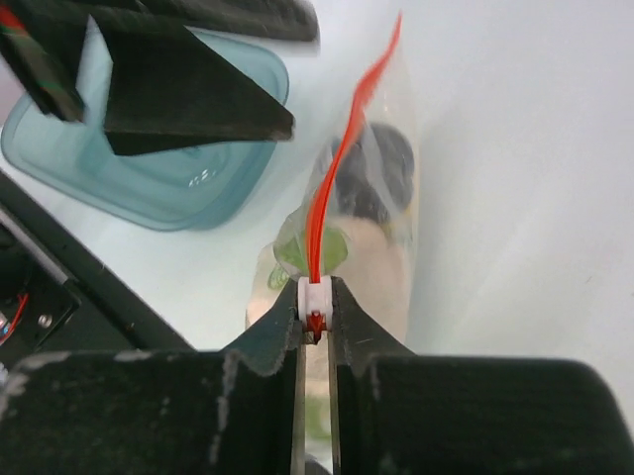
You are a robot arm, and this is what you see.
- Tell me which of the surface at (276, 219) and the surface at (246, 444) is more distant from the lens. Use a full sentence.
- As for the surface at (276, 219) and the surface at (246, 444), the farther away is the surface at (276, 219).
- Let me know the depth of the surface at (474, 133). Give it in inches. Use a full sentence.
- The surface at (474, 133) sits 17.6 inches from the camera.
- Who's closer to the camera, the surface at (521, 41) or the surface at (608, 181)? Use a full sentence.
- Of the surface at (521, 41) and the surface at (608, 181), the shallower in depth is the surface at (608, 181).
- How far away does the surface at (110, 141) sit from the point where this was shot, in inches? Use a full sentence.
- Relative to the camera, the surface at (110, 141) sits at a depth of 6.5 inches.
